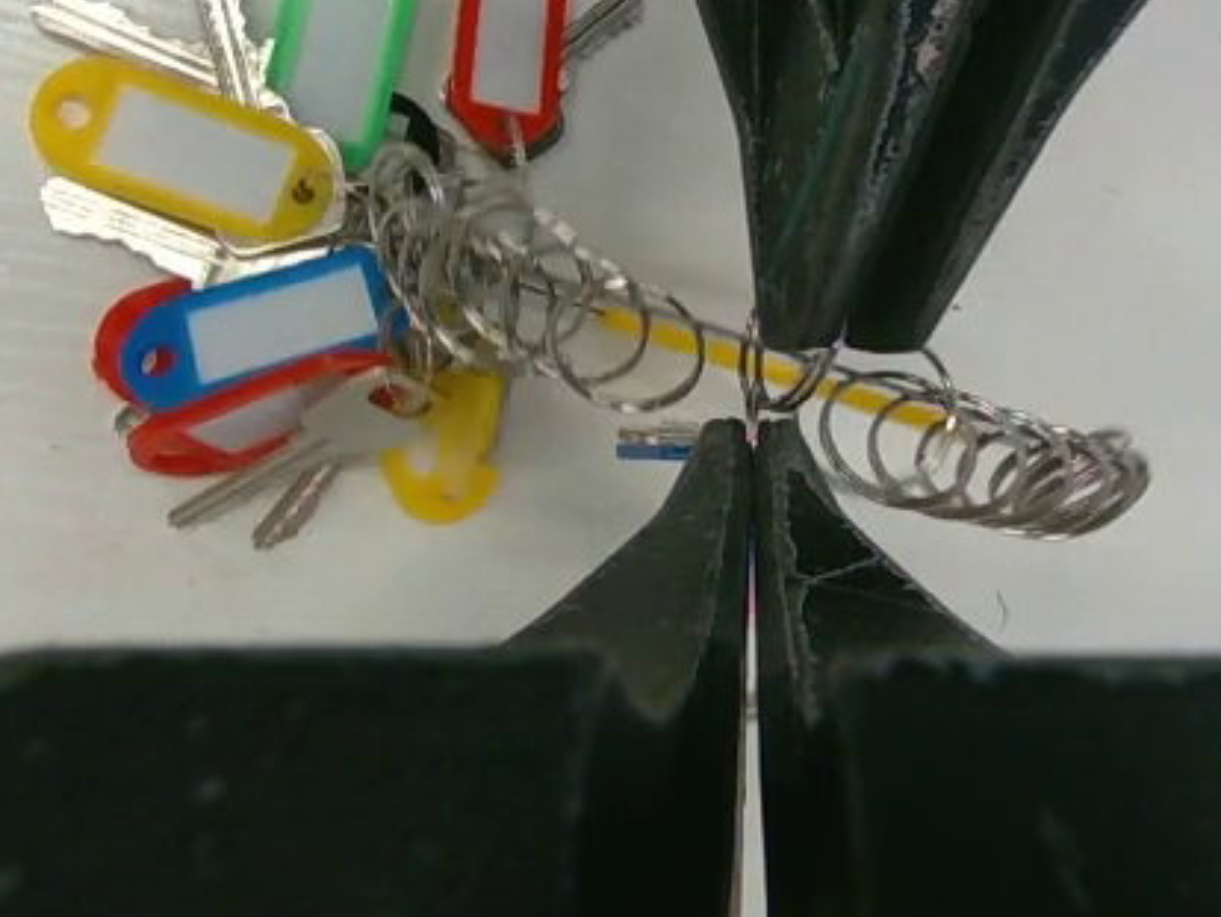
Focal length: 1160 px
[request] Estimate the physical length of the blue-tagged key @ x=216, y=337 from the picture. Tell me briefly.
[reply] 4.6 centimeters, roughly.
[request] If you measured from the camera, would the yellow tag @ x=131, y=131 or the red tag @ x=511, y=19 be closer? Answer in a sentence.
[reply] The nearer one is the yellow tag.
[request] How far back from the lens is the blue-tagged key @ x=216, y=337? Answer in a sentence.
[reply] The blue-tagged key @ x=216, y=337 sits about 19.5 centimeters away.
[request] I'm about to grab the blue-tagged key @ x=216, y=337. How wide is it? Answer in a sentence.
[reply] My estimate is 1.7 centimeters.
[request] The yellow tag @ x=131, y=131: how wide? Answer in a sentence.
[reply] I'd put it at 2.2 centimeters.
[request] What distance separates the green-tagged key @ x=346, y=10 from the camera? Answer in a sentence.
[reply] It's about 21.4 centimeters away.
